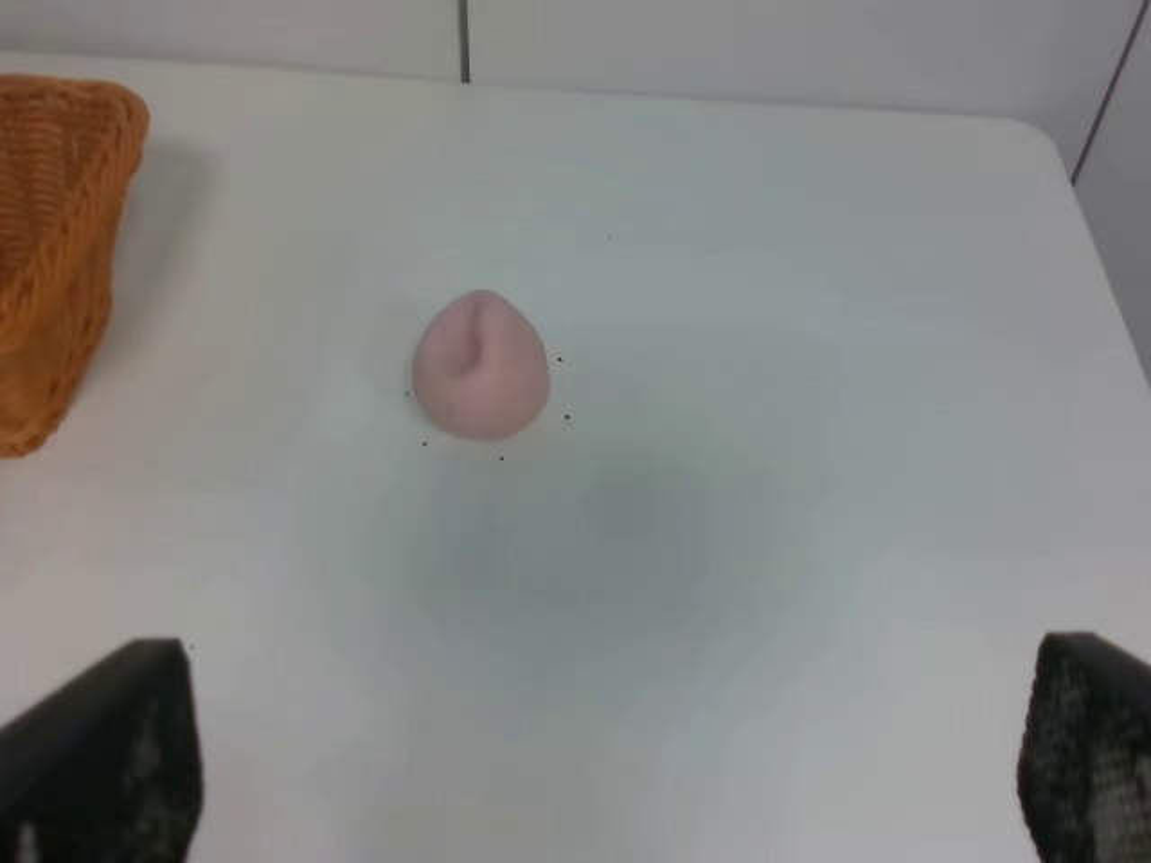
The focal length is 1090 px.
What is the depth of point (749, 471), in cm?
48.7
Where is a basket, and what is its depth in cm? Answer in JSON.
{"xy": [54, 252], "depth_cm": 44.3}
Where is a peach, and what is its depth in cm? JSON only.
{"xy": [481, 365], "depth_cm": 48.0}
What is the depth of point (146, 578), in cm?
44.4
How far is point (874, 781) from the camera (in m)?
0.39
